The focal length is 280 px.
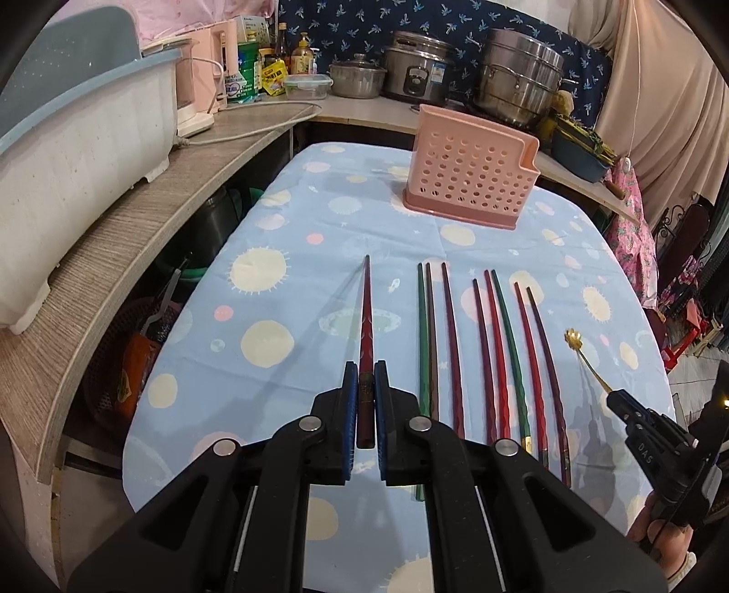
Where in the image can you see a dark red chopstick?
(366,319)

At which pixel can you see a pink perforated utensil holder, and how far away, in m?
(474, 176), 0.335 m

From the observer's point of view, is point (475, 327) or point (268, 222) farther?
point (268, 222)

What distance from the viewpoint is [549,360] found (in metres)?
0.245

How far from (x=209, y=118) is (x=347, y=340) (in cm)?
50.0

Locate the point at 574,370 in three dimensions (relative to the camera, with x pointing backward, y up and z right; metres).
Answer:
(-0.241, -0.084, 0.234)

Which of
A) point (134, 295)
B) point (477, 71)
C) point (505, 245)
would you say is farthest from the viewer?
point (477, 71)

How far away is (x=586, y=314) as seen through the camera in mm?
296

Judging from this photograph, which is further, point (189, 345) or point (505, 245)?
point (505, 245)

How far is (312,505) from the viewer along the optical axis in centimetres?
15.4

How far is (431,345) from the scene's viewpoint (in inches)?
9.81

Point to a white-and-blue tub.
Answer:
(77, 109)

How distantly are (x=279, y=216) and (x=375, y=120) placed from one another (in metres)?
0.414

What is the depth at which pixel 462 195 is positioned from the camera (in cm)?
36.1

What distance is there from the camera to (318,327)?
250 mm

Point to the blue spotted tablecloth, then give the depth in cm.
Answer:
(282, 274), 28.5 cm

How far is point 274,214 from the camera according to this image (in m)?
0.351

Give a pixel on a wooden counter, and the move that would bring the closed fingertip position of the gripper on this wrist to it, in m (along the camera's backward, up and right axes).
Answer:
(137, 219), offset (-0.101, 0.122, -0.259)

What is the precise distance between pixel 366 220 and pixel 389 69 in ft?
2.438

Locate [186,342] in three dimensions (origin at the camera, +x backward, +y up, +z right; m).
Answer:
(-0.221, -0.044, -0.167)

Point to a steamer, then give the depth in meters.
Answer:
[519,86], 0.559 meters

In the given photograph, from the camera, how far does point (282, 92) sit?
2.389 feet

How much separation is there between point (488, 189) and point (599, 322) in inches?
9.83
